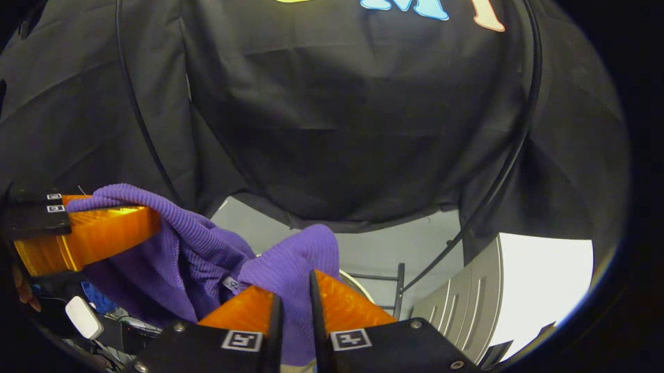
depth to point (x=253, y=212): 123.4 centimetres
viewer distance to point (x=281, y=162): 95.7 centimetres
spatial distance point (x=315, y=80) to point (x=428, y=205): 99.5 centimetres
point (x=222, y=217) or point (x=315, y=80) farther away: point (x=222, y=217)
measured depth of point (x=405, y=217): 129.4 centimetres
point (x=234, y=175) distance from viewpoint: 109.0 centimetres
